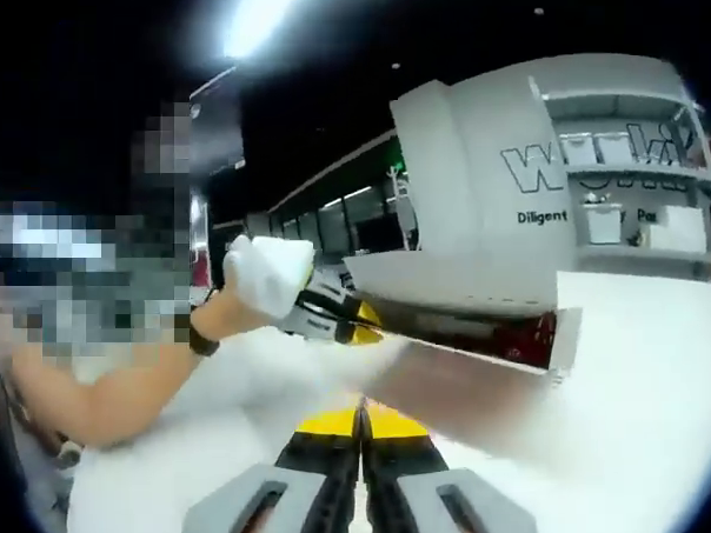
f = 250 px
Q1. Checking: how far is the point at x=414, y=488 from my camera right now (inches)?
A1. 1.7 inches

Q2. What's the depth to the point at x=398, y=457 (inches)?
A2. 2.5 inches

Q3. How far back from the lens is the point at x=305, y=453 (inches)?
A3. 2.5 inches

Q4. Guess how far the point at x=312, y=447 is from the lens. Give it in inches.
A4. 2.6 inches

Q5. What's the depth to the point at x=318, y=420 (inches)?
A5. 3.4 inches

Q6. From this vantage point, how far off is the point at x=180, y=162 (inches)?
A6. 23.7 inches

